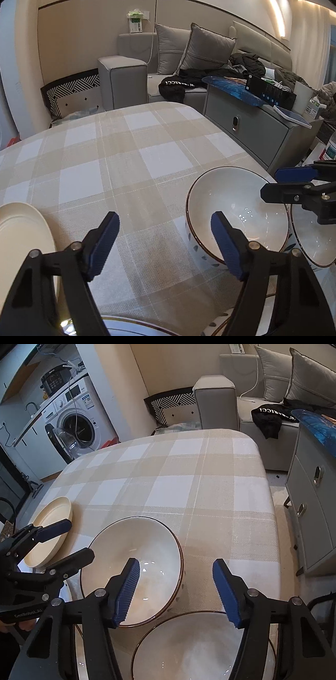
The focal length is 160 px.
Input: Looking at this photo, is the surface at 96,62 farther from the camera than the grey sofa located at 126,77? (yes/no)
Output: Yes
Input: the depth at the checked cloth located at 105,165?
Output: Roughly 256mm
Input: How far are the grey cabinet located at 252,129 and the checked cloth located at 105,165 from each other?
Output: Roughly 509mm
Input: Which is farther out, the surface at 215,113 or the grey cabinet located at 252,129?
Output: The surface at 215,113
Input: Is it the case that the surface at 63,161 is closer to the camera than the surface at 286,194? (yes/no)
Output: No
